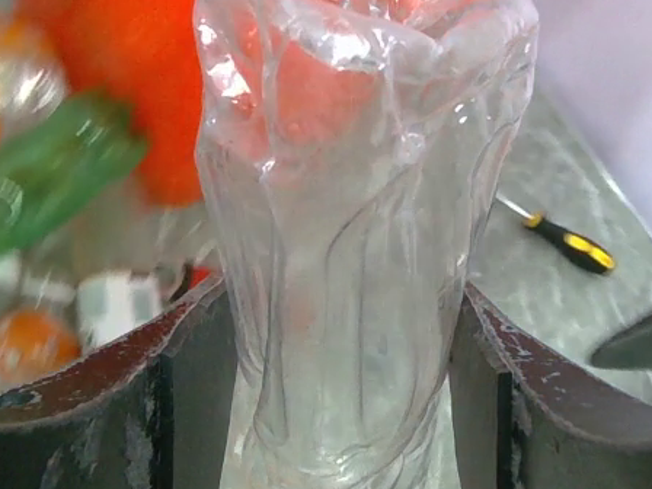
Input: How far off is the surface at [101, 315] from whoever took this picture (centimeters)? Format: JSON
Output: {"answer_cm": 40.8}
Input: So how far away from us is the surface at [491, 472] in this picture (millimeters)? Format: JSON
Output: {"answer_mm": 83}
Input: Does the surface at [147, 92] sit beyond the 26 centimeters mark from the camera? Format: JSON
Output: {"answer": true}
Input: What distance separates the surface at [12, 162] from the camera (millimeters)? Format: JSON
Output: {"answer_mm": 372}
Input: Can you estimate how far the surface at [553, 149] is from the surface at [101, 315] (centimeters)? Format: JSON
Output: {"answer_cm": 53.6}
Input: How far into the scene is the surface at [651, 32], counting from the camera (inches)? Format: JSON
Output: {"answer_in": 26.5}
